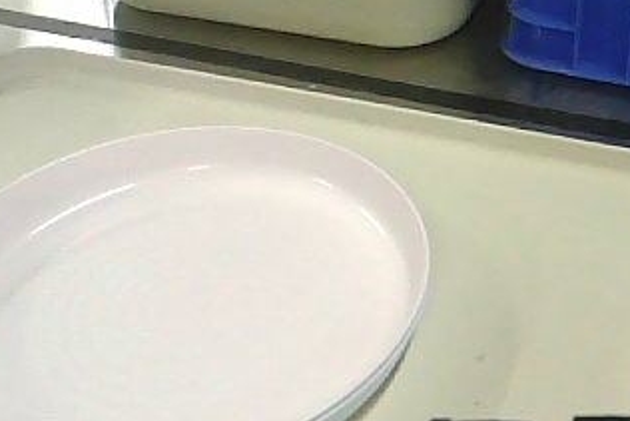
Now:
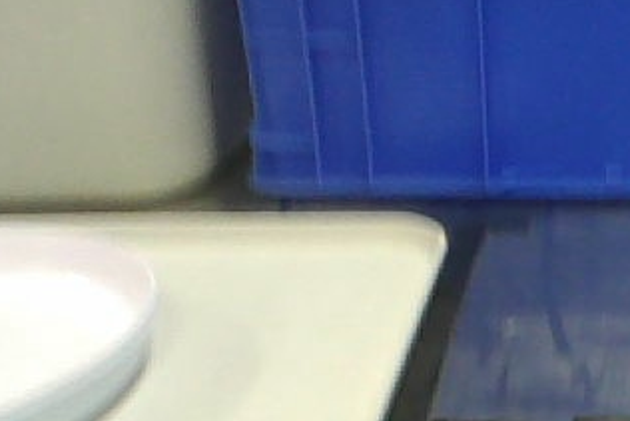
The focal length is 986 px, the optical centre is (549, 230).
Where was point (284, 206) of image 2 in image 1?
[536, 87]
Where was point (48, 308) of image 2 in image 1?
[328, 230]
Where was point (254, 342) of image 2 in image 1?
[514, 309]
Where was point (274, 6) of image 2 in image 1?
out of view
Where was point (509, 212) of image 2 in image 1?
out of view
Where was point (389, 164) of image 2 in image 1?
out of view
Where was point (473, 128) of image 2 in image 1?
out of view
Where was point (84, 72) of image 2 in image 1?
out of view
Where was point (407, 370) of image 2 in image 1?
out of view
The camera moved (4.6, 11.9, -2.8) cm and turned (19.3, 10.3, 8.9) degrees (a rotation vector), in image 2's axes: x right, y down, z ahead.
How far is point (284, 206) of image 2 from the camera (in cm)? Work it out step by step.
Same point in image 1: (536, 87)
Lens distortion: small
With the camera's turn undone = (536, 87) rotated by (-19.3, -10.3, -8.9) degrees = (358, 441)
Disparity in y = 441 - 206 = 235 px
Pixels from centre = 441 - 230 = 211 px
Depth = (focal length × move down - pixels from centre × move ahead) / disparity = (986 × 11.9 - 211 × (-2.8)) / 235 = (11733.4 - (-590.8)) / 235 = 12324.2 / 235 = 52.4 cm
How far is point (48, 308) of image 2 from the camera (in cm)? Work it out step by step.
Same point in image 1: (328, 230)
Lens distortion: small
With the camera's turn undone = (328, 230) rotated by (-19.3, -10.3, -8.9) degrees = (139, 641)
Disparity in y = 641 - 308 = 333 px
Pixels from centre = 641 - 230 = 411 px
Depth = (focal length × move down - pixels from centre × move ahead) / disparity = (986 × 11.9 - 411 × (-2.8)) / 333 = (11733.4 - (-1150.8)) / 333 = 12884.2 / 333 = 38.7 cm
